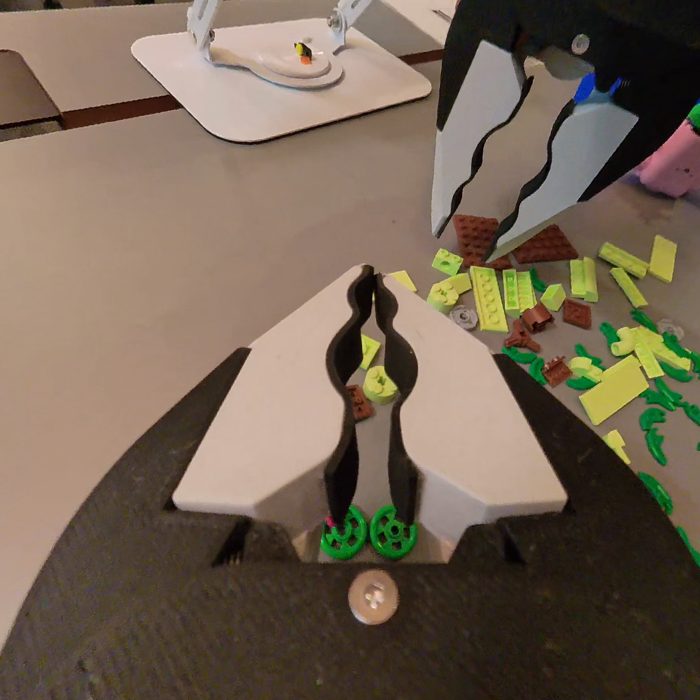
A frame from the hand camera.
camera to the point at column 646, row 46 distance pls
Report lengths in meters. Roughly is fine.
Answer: ~0.13 meters.
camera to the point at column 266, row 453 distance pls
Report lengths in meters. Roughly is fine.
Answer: ~0.08 meters.
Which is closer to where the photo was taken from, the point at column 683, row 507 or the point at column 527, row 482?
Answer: The point at column 527, row 482.
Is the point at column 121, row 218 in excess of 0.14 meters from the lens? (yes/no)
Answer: Yes.
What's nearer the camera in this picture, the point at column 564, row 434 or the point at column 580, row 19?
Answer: The point at column 564, row 434.
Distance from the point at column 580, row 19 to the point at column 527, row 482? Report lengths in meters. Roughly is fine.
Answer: ~0.16 meters.
